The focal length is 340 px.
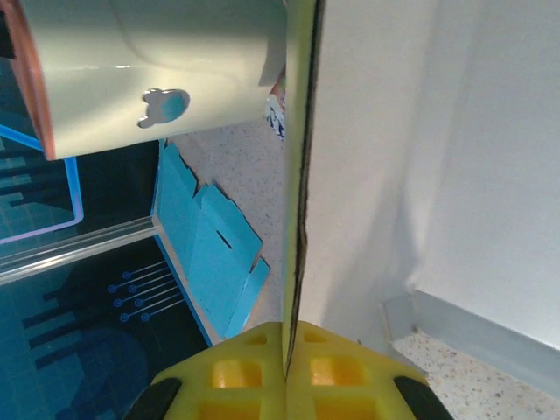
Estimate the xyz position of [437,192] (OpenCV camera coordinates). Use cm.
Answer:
(10.4, -1.4, 22.7)

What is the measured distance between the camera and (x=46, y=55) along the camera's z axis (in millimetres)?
185

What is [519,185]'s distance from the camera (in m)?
0.190

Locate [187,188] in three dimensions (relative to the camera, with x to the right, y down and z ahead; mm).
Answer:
(-151, -40, 553)

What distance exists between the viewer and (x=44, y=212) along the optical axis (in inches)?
25.75

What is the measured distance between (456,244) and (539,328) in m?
0.067

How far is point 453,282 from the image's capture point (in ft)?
0.787

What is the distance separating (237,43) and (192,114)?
7.0cm

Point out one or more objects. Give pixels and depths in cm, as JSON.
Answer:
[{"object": "upright box wall", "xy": [421, 175], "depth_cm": 22.3}]

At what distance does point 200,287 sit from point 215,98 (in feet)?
1.363

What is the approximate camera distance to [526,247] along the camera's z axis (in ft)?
0.644

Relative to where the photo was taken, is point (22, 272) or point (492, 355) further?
point (22, 272)

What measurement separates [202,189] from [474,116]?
0.402m

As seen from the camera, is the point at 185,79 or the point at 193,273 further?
the point at 193,273

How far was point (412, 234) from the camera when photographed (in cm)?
24.1

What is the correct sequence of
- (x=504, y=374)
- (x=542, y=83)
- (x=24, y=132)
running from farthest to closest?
(x=24, y=132) → (x=504, y=374) → (x=542, y=83)

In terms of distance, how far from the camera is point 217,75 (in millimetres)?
268

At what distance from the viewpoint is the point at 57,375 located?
25.68 inches
